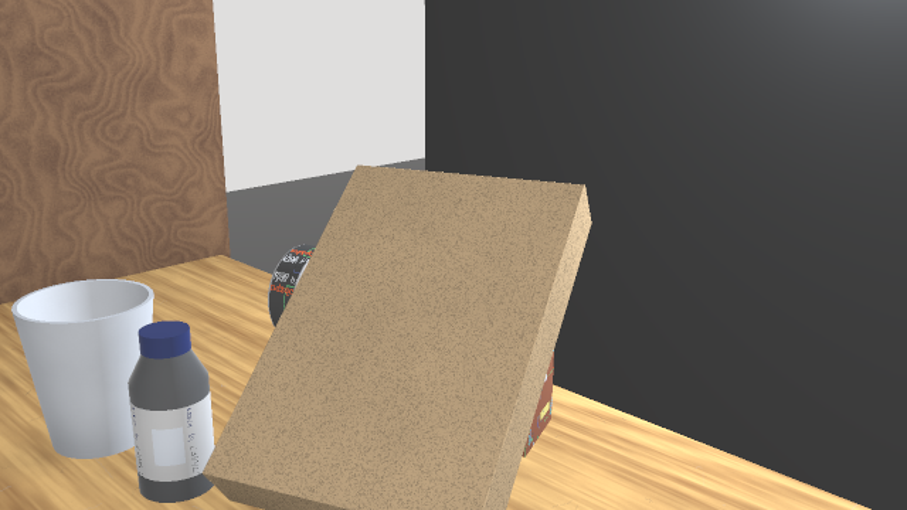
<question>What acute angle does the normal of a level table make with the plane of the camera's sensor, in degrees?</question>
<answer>Approx. 17 deg</answer>
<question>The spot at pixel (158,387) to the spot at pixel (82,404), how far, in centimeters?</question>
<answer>Approx. 8.8 centimetres</answer>
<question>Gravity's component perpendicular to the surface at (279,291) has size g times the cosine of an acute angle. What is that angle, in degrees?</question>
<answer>Approx. 70 deg</answer>
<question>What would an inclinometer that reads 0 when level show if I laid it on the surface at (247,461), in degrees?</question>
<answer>Approx. 37 deg</answer>
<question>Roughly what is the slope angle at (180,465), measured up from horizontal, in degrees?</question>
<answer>Approx. 90 deg</answer>
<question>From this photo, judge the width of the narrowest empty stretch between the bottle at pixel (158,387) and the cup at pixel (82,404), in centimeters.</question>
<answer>Approx. 3.0 centimetres</answer>
